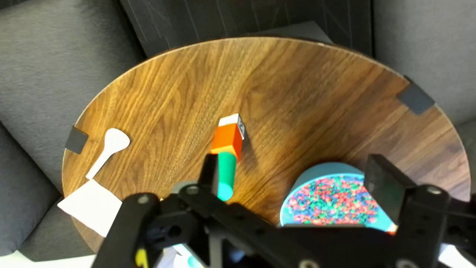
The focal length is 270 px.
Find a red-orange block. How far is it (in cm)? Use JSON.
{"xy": [227, 142], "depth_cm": 34.4}
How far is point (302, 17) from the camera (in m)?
1.33
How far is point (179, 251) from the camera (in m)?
0.61
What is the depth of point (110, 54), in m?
1.13
